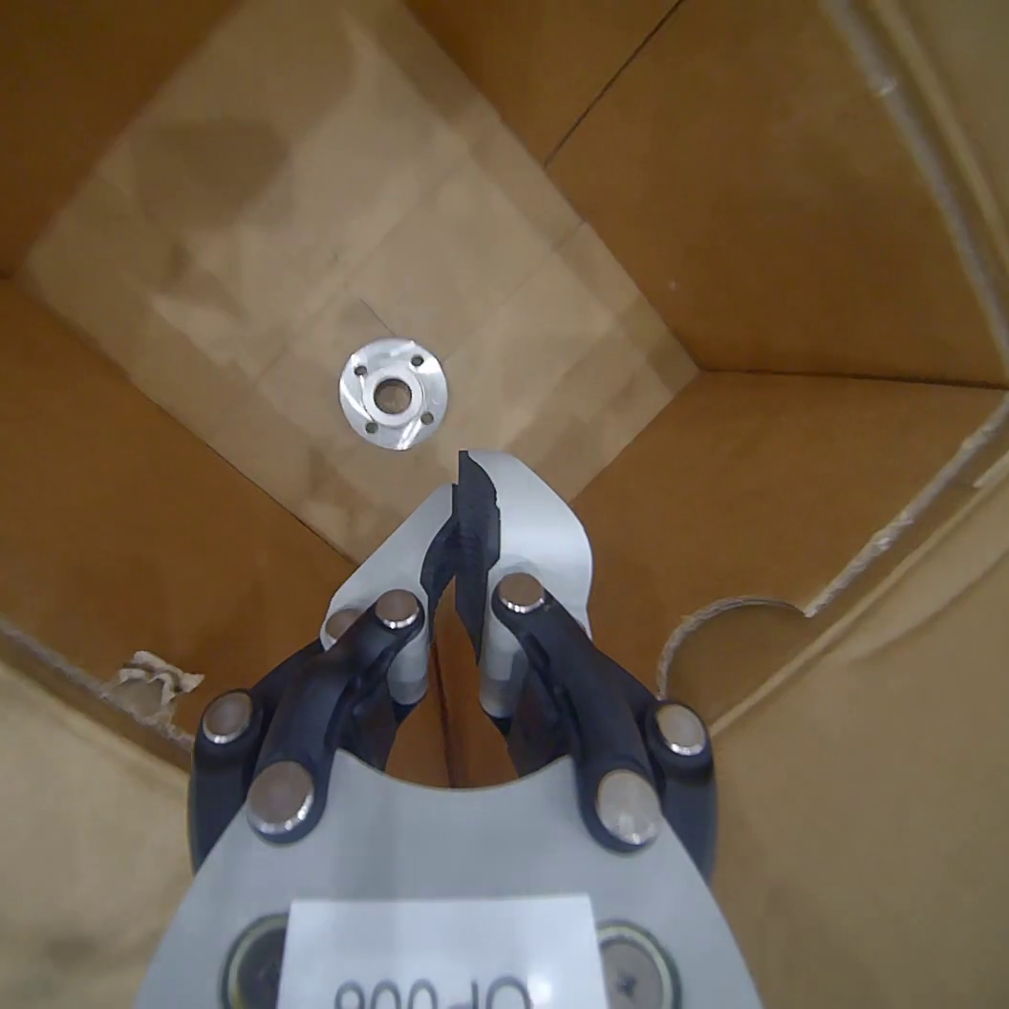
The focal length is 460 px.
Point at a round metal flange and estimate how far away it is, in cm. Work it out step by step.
Position in the image: (394, 387)
Edges: (369, 344), (418, 442)
Size in the image = √((418 - 369)² + (442 - 344)²) = 110 px
Physical size ≈ 5.5 cm
Distance = focal length · physical size / size in the image = 460 · 5.5 / 110 = 23.0 cm
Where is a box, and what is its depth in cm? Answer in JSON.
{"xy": [763, 289], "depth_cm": 17.1}
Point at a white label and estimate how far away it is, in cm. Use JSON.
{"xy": [530, 951], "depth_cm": 4.4}
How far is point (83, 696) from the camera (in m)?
0.108
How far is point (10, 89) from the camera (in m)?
0.137
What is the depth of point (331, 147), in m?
0.210
